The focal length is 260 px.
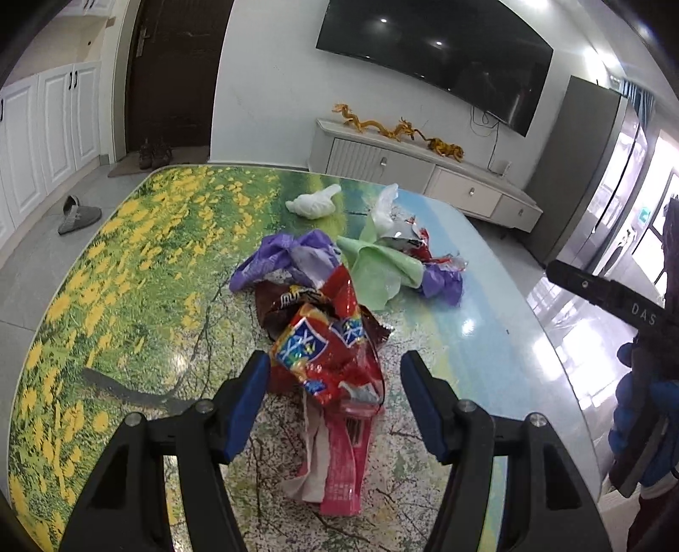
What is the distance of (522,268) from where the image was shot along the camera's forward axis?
1.49 meters

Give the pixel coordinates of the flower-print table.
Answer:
[127, 272]

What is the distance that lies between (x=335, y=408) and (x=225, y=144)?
1.58 meters

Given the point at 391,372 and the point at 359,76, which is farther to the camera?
the point at 359,76

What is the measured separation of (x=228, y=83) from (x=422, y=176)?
3.903 feet

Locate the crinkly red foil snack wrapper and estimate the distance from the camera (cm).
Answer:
(327, 357), 12.7 cm

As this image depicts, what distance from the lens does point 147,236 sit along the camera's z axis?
0.752ft

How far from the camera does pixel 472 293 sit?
286 mm

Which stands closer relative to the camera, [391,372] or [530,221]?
[391,372]

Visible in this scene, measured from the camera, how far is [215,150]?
1.27m

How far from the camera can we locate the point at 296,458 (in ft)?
0.42

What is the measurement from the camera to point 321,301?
16.2cm

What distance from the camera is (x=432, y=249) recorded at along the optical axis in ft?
1.10

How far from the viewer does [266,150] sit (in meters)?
1.33

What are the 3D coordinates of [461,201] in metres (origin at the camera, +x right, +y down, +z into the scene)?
(0.793, -0.537, 1.443)

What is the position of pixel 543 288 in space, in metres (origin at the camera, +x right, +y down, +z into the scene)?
(1.450, 0.018, 1.392)

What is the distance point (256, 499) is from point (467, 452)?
12.2 cm

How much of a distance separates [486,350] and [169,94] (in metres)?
2.37

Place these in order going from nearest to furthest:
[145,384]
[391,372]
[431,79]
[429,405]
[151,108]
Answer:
1. [429,405]
2. [145,384]
3. [391,372]
4. [431,79]
5. [151,108]
